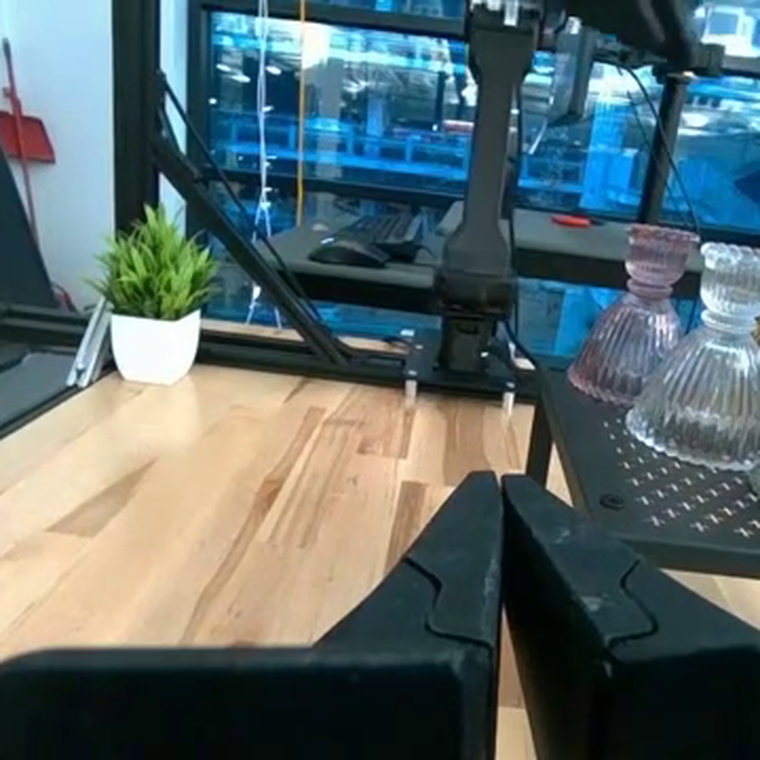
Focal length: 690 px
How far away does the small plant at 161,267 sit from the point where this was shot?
Estimated at 66.1 cm.
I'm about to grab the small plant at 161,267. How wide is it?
Just about 10.5 cm.
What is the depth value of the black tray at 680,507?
The camera is 25.8 cm from the black tray at 680,507.
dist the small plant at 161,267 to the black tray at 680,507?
About 56.5 cm, straight-line.
